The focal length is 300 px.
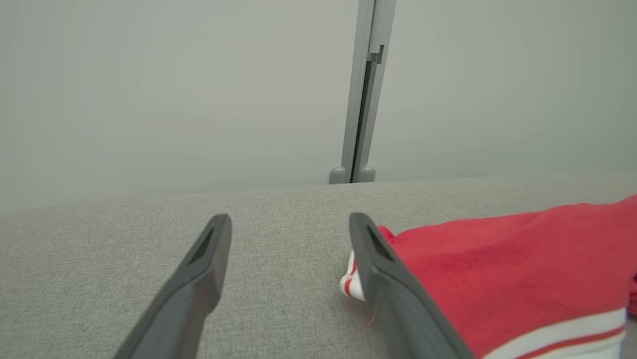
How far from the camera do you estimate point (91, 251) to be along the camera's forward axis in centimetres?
24.7

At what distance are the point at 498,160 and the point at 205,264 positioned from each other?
2.973 feet

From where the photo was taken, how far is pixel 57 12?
485 millimetres

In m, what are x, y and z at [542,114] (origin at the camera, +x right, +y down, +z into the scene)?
(0.565, -0.162, 0.776)

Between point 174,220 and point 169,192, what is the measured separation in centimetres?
43.6

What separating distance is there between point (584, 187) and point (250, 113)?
0.582 meters

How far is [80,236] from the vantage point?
268mm

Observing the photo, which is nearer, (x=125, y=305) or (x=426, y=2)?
(x=125, y=305)

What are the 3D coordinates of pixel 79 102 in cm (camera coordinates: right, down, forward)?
(-47.3, -15.4, 55.5)

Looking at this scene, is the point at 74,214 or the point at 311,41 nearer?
the point at 74,214

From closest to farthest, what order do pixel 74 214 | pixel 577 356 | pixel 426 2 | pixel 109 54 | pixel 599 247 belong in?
pixel 577 356 → pixel 599 247 → pixel 74 214 → pixel 109 54 → pixel 426 2

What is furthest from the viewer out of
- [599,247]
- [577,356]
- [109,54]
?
[109,54]

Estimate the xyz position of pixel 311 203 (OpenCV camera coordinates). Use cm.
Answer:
(-0.8, 2.8, 34.3)

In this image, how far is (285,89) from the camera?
630mm

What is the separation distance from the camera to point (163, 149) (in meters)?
0.634

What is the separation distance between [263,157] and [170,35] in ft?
0.985

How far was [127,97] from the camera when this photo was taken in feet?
1.875

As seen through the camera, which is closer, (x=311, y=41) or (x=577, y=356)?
(x=577, y=356)

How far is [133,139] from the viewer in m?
0.610

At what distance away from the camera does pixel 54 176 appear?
1.997 feet

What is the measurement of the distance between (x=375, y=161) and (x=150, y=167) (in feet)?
1.751

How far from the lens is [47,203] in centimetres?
62.9

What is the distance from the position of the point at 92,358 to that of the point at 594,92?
1.087m
